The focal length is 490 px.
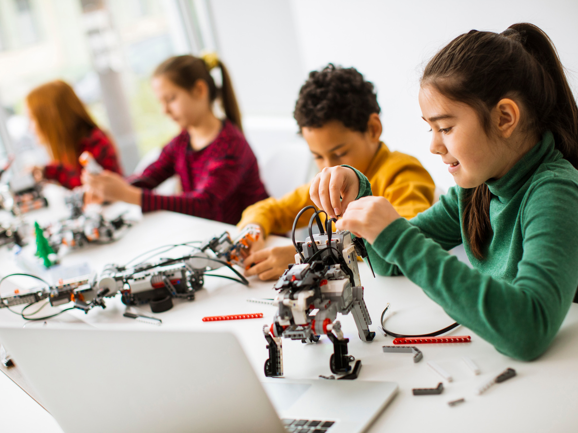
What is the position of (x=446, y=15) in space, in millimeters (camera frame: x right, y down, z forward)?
(655, -835, 2038)

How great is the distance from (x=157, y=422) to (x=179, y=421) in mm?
34

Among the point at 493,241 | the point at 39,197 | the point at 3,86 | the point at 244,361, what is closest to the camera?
the point at 244,361

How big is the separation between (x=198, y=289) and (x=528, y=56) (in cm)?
91

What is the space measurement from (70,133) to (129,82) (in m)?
1.58

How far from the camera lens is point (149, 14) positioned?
3990mm

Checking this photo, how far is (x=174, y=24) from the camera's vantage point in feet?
13.4

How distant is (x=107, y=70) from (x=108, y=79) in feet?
0.21

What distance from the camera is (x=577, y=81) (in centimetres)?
152

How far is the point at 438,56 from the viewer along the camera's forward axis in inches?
38.3

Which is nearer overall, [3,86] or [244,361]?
[244,361]

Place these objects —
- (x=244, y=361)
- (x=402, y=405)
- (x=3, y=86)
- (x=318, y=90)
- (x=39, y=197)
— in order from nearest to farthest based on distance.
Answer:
(x=244, y=361) → (x=402, y=405) → (x=318, y=90) → (x=39, y=197) → (x=3, y=86)

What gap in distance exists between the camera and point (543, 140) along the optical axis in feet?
3.04

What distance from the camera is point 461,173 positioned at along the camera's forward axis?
3.09 feet

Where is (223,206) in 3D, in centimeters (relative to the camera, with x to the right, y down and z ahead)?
(-28, -4, 210)

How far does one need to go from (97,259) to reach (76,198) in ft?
1.88

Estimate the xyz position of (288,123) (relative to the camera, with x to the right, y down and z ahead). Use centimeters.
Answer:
(-1, -71, 373)

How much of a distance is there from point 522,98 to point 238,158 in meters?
1.34

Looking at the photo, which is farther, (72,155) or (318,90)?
(72,155)

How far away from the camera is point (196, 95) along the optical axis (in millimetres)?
2136

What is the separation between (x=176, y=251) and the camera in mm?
1520

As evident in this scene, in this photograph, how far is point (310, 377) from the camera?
835mm

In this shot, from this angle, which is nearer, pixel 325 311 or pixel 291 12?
pixel 325 311
